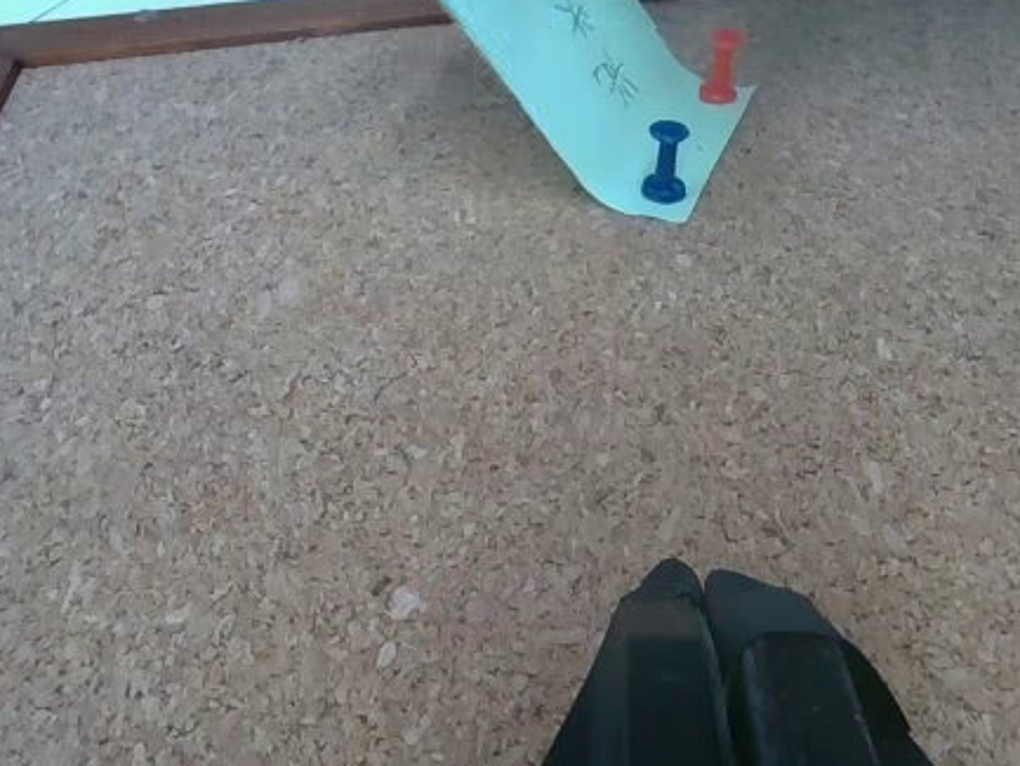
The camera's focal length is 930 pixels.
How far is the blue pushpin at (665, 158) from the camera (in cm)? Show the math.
Physical size ≈ 1.3 cm
Edge pixels: (662, 203), (668, 121)
Apparent size = √((668 − 662)² + (203 − 121)²) = 82 px
Depth = focal length × physical size ÷ apparent size = 930 × 1.3 ÷ 82 = 14.7 cm
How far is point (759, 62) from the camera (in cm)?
19.2
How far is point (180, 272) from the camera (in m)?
0.15
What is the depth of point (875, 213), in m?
0.16
